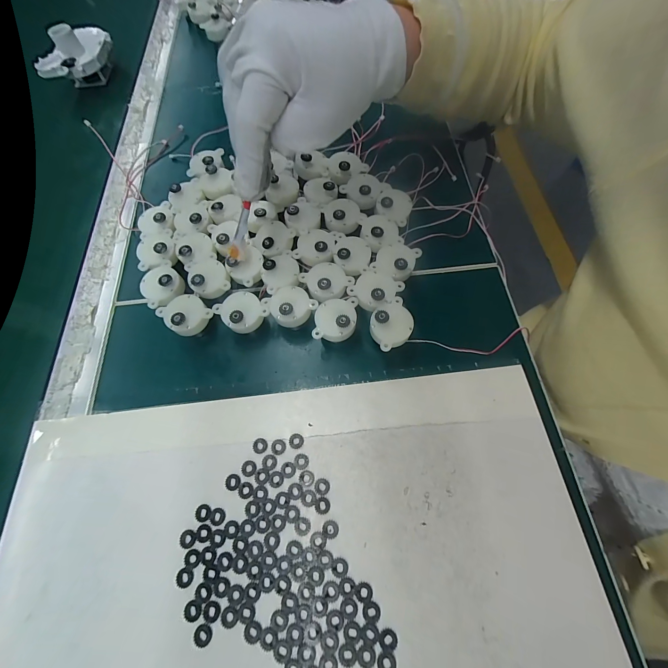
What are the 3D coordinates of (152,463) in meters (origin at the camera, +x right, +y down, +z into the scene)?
(-0.132, 0.094, 0.222)

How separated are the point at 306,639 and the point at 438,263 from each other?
0.287m

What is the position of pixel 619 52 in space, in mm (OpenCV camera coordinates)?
(181, -178, 193)

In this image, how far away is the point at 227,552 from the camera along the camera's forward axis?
0.198m

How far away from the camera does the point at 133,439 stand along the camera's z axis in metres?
0.230

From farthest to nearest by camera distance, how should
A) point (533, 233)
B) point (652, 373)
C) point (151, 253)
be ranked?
point (533, 233) → point (151, 253) → point (652, 373)

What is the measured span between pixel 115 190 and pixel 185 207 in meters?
0.116

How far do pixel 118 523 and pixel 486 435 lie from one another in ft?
0.863

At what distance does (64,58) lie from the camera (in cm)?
38.7

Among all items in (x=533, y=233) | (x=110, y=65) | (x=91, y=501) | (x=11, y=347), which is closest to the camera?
(x=91, y=501)

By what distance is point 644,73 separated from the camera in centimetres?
18.0

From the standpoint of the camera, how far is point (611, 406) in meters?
0.194

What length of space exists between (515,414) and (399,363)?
9.0cm

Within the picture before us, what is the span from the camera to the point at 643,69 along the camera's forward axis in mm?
180

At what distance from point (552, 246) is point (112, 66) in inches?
52.82

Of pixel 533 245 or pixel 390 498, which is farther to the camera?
pixel 533 245

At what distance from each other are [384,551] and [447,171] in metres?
0.341

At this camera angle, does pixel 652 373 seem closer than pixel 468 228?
Yes

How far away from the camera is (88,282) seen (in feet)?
0.942

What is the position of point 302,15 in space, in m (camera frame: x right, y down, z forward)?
(-0.018, -0.177, 0.169)

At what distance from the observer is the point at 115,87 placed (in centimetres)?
43.1

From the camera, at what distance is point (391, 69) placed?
198mm

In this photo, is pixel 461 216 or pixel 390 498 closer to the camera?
pixel 390 498
